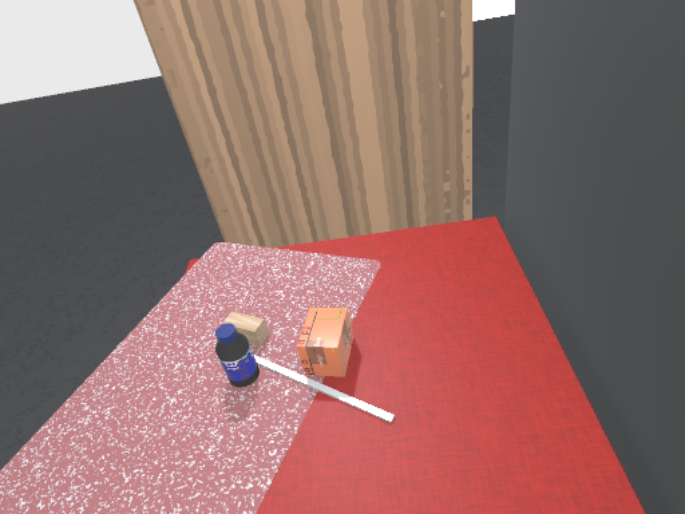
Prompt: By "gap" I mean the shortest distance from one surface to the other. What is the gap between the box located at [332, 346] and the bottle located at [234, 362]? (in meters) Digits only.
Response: 0.076

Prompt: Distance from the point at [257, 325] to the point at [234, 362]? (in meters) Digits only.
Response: 0.097

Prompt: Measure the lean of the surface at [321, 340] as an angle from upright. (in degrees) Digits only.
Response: 88

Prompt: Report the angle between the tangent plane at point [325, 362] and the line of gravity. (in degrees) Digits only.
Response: 0

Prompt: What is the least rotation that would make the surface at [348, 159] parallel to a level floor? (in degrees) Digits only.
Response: 90

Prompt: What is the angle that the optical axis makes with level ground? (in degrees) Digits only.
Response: 37

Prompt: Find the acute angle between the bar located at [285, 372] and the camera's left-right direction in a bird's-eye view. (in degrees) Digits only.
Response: 32

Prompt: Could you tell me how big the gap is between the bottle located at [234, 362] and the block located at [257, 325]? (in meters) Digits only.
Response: 0.035

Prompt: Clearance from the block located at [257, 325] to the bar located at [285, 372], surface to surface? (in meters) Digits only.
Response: 0.019

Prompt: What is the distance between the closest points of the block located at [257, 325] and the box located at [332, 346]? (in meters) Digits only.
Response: 0.086

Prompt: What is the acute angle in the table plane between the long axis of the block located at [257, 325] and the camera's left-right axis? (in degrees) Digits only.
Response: 25

